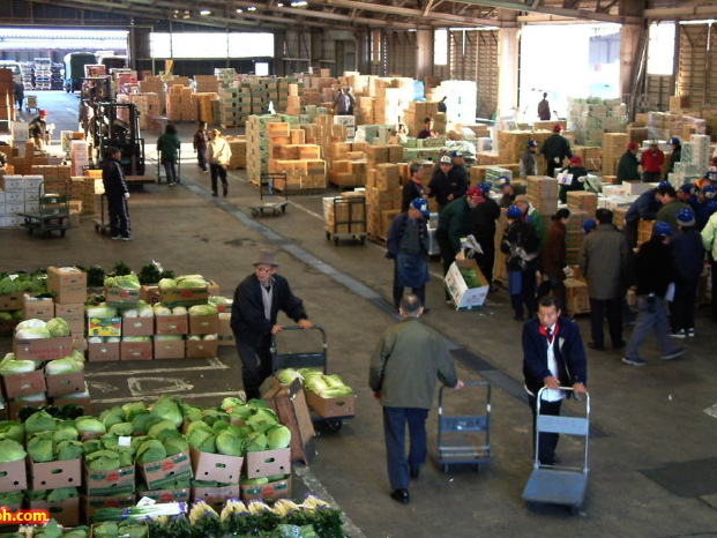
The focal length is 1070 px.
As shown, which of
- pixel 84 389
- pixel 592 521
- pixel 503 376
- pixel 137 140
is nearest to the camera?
pixel 592 521

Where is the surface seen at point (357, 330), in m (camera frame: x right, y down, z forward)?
(-0.02, 0.86, 14.88)

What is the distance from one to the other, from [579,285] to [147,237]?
9820 millimetres

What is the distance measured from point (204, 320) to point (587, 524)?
629cm

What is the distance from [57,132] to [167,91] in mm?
7787

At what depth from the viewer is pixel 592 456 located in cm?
1033

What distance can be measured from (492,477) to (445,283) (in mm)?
6704

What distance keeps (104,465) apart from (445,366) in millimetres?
2926

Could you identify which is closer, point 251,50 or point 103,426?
point 103,426

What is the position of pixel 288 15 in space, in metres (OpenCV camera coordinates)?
(-4.29, -15.43, 64.88)

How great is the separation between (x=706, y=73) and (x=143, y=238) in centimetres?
2058

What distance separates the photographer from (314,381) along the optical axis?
11.1 meters

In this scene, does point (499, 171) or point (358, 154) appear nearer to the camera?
point (499, 171)

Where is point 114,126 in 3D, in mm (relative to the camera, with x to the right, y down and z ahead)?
(-6359, -3722, 27816)

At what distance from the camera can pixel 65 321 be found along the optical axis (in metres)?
12.6

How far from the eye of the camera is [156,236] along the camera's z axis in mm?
21830

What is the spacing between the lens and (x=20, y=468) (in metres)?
8.39

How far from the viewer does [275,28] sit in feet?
227

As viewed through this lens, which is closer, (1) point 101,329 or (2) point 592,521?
(2) point 592,521

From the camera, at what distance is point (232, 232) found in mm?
22408

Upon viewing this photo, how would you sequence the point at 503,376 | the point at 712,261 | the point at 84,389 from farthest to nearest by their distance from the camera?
the point at 712,261
the point at 503,376
the point at 84,389

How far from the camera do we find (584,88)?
50838 millimetres

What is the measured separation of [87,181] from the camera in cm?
2430
